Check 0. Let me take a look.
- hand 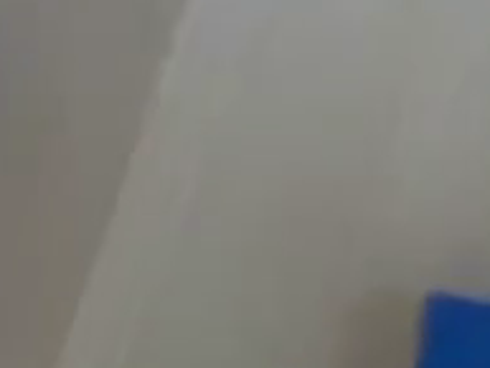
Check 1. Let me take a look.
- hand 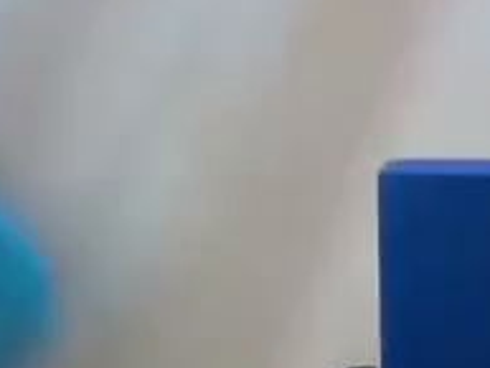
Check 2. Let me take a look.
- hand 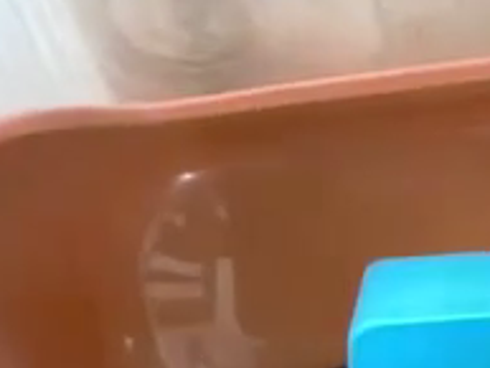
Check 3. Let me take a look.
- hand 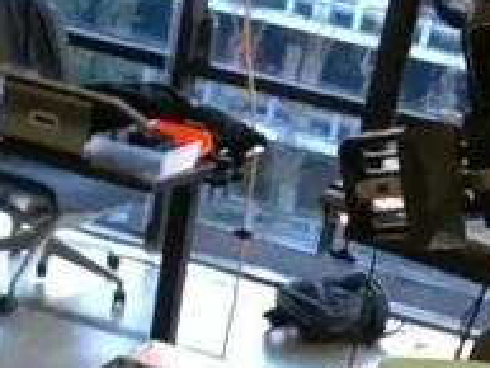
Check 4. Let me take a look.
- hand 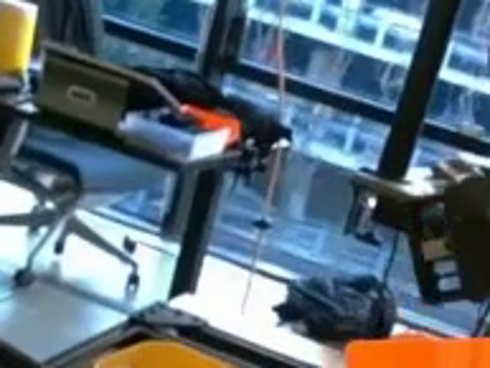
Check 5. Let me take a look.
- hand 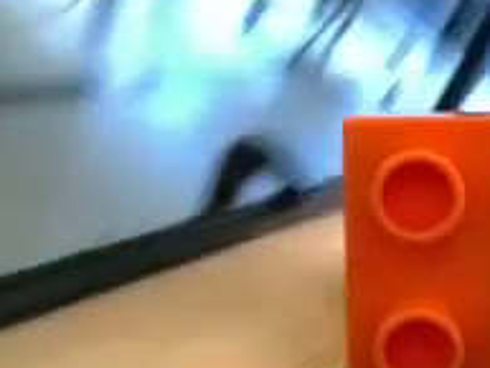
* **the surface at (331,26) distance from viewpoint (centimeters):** 340.2
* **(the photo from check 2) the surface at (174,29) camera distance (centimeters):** 15.2
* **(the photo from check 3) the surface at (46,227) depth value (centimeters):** 340.9
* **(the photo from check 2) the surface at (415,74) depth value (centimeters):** 13.2
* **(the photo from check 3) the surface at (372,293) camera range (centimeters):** 326.5
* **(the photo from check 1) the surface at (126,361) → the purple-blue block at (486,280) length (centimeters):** 19.3
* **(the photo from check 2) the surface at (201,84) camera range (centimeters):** 15.2
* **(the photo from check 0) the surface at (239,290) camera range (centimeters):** 17.6
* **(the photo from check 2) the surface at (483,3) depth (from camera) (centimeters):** 14.7
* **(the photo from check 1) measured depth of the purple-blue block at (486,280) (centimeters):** 8.7
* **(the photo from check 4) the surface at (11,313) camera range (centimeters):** 307.3
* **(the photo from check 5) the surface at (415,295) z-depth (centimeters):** 8.5
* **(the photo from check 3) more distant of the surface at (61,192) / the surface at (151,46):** surface at (151,46)
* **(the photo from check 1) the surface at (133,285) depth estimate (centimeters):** 27.5
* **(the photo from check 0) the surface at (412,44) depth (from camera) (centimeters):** 18.2
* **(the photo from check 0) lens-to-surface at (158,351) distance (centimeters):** 17.6
